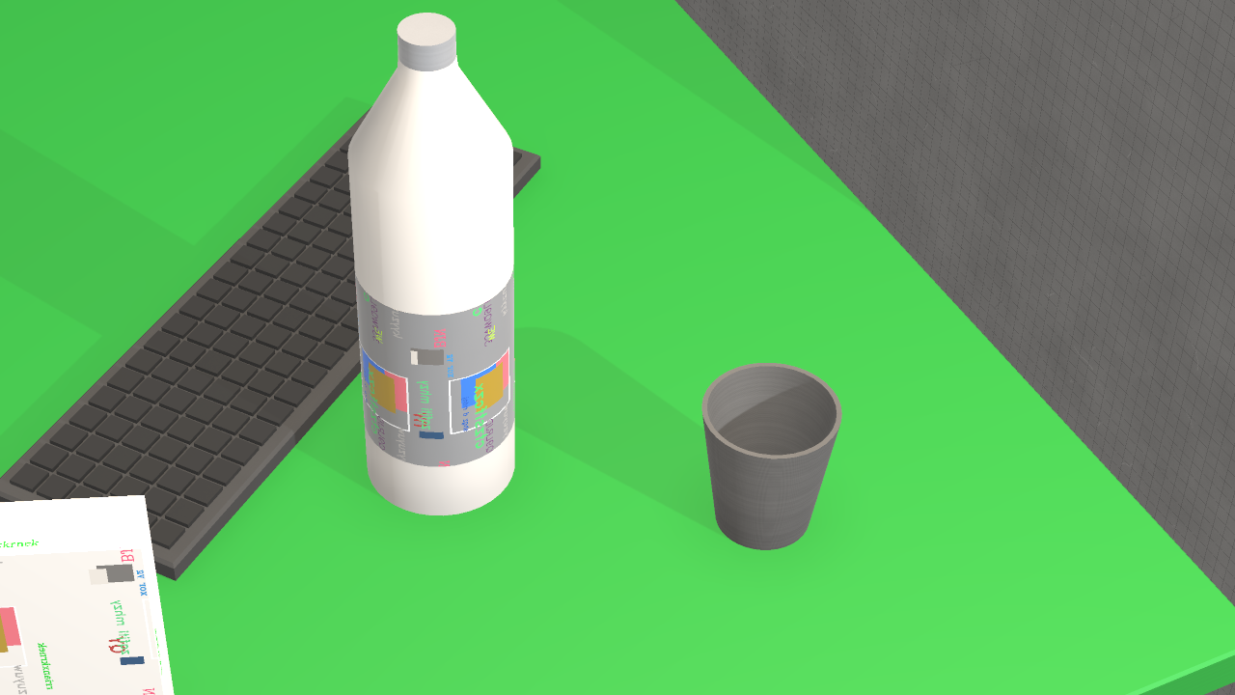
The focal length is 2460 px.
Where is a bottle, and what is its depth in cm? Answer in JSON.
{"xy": [434, 281], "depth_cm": 131.8}
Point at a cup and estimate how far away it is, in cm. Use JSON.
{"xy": [768, 425], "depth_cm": 143.6}
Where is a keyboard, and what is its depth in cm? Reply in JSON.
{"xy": [222, 375], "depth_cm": 149.7}
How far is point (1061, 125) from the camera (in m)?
1.613
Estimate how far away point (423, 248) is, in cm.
130.2
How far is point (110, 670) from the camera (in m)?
1.240
